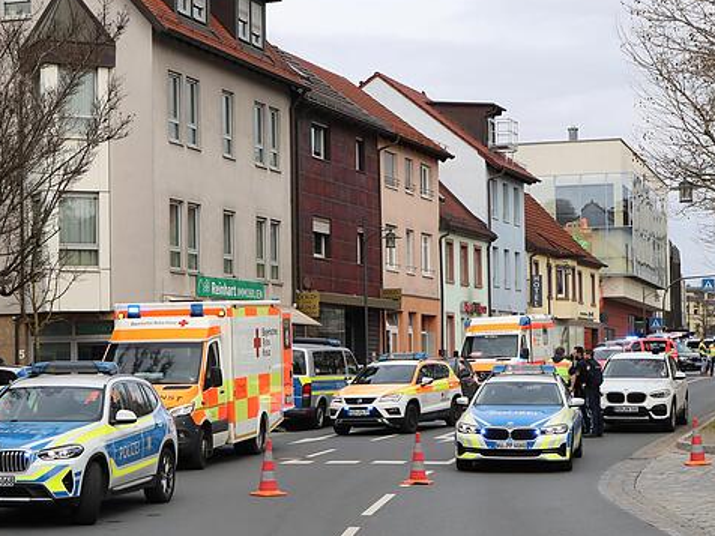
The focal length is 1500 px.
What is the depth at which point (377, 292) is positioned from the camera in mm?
56087

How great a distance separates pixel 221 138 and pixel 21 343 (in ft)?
29.8

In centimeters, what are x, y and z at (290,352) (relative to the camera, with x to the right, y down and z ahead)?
(-135, 170, 3040)

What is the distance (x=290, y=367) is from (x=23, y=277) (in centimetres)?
787

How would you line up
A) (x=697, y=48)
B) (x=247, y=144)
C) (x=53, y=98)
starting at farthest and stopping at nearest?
(x=247, y=144) → (x=697, y=48) → (x=53, y=98)

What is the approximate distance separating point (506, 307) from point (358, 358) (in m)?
22.1

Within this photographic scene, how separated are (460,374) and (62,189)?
645 inches

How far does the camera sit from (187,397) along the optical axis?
24.3 m

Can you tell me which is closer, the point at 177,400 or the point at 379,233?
the point at 177,400

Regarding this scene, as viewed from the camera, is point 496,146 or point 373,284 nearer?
point 373,284

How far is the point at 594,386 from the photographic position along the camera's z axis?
3010 centimetres

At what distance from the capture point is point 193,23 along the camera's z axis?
44.0 metres

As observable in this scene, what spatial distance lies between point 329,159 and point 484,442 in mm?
30853

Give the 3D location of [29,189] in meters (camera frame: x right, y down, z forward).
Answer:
(-5.35, -1.27, 24.65)

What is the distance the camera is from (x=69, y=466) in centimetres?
1603

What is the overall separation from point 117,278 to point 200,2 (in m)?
9.71

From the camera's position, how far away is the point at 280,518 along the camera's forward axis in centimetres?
1705

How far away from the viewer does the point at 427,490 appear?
20386 millimetres

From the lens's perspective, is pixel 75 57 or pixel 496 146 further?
pixel 496 146

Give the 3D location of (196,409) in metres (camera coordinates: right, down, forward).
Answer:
(-2.61, 2.28, 24.30)

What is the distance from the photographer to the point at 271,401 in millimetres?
28389

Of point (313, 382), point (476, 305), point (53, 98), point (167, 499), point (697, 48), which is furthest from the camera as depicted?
point (476, 305)

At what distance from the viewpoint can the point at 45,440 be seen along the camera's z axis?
16.2 meters
